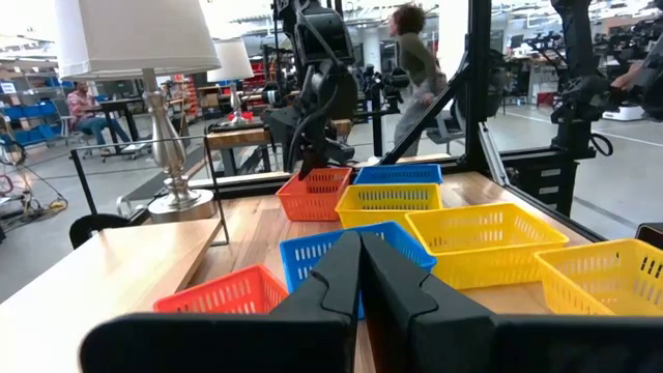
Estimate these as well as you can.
Find the real distance, not the image one, between point (314, 252) and point (604, 268). -> About 31.6 cm apart.
How much distance separates the camera from point (532, 241)? -> 43.1 cm.
Please tell me the depth of point (130, 61) as seen from the camera. -> Its depth is about 49.2 cm.
How much extra distance from the camera does point (159, 73) have compared with point (604, 268)? -> Just about 22.2 cm.
Who's farther from the camera here, point (639, 178) or point (314, 252)? -> Point (639, 178) sits farther back.
Find the depth of point (545, 282). -> I'd say 34.5 cm.
